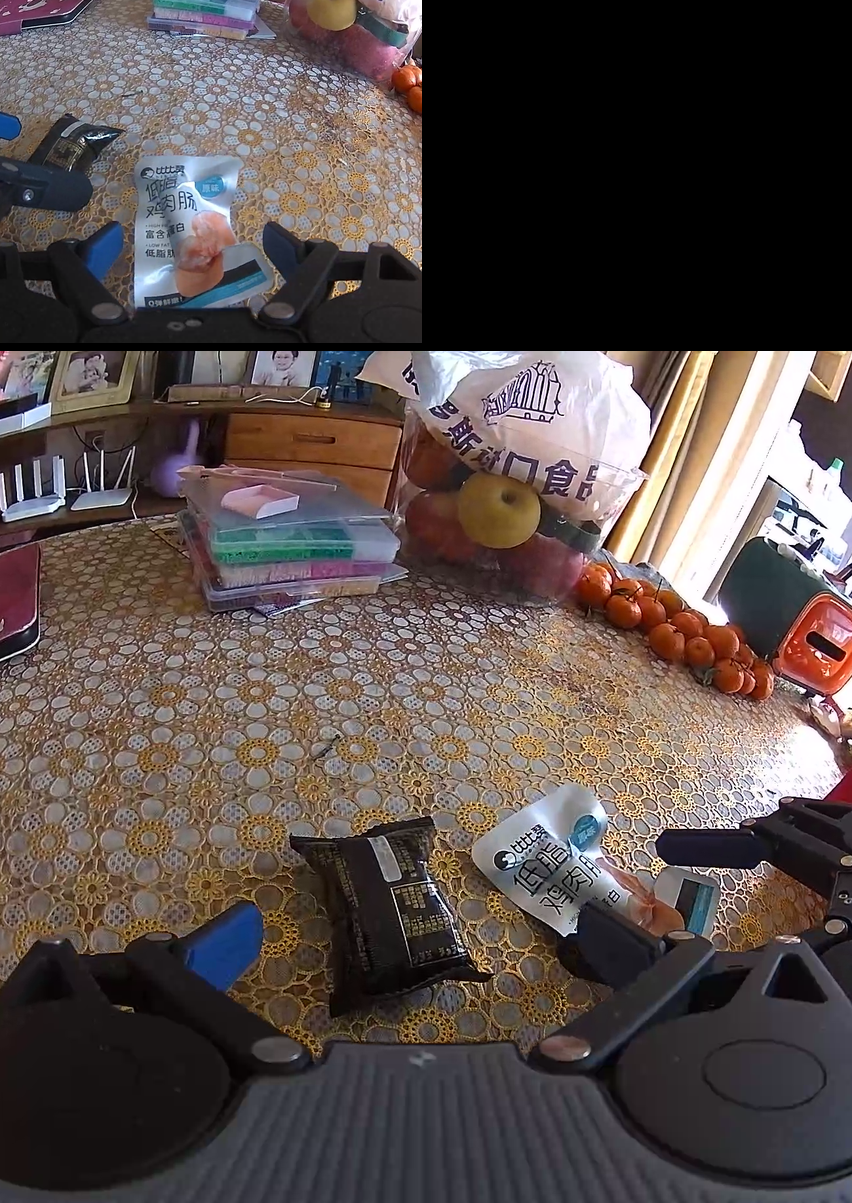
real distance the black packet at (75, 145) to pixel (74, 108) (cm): 8.3
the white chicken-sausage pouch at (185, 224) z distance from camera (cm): 16.3
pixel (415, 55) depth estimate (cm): 122.9
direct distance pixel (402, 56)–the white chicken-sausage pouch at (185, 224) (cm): 34.3
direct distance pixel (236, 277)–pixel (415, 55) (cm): 170.2
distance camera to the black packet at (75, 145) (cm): 17.4
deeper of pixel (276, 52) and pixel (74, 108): pixel (276, 52)
